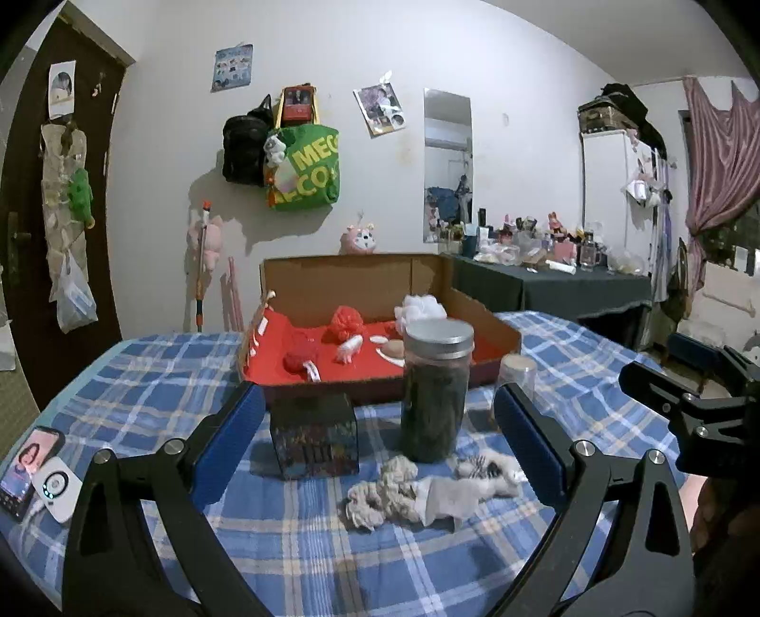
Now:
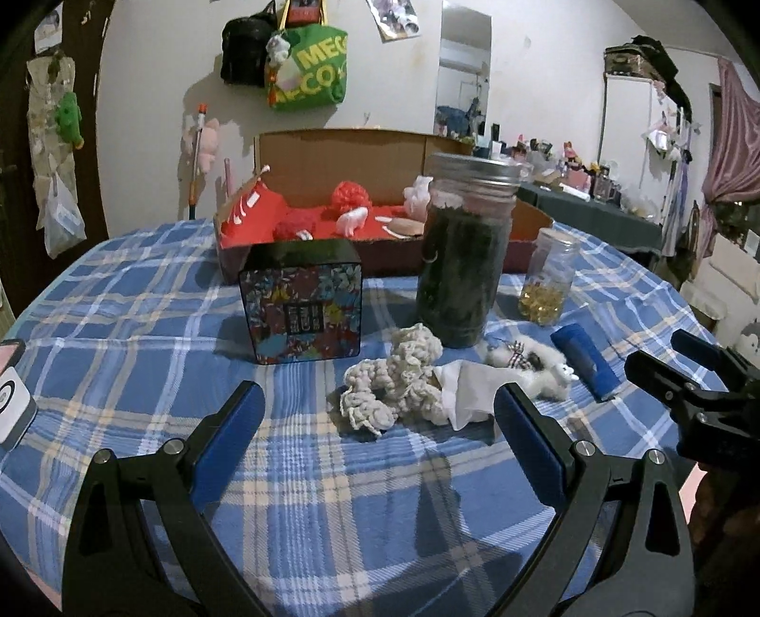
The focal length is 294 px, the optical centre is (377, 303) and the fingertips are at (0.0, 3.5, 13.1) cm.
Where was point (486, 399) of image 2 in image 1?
[447, 506]
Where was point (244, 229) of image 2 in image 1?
[259, 359]
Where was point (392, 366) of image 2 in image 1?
[379, 488]
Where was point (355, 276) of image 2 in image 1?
[352, 428]
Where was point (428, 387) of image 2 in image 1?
[404, 499]
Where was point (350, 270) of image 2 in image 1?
[348, 424]
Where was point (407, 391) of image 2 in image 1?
[390, 502]
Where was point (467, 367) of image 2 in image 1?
[435, 483]
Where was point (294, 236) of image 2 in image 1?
[302, 368]
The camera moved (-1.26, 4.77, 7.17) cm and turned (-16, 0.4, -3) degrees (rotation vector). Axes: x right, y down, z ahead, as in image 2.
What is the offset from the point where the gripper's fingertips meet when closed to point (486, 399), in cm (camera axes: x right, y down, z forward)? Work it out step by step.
In image 1: (447, 506)
Lens distortion: too large to triangulate
Depth by eye ≈ 13.9 cm
Right of the camera ≈ 5.6 cm
Down from the camera ≈ 5.0 cm
Offset = (right, down, depth) − fingertips = (5.6, 5.0, 13.9) − (0.0, 3.5, 13.1) = (5.6, 1.5, 0.8) cm
Between the fingers? no
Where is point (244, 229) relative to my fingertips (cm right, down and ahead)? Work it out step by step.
In image 1: (259, 359)
Lens distortion: too large to triangulate
Depth by eye ≈ 30.0 cm
Right of the camera ≈ -14.9 cm
Down from the camera ≈ -8.4 cm
Offset = (right, down, depth) − fingertips = (-14.9, -8.4, 30.0) − (0.0, 3.5, 13.1) = (-14.9, -11.9, 16.9) cm
Between the fingers? no
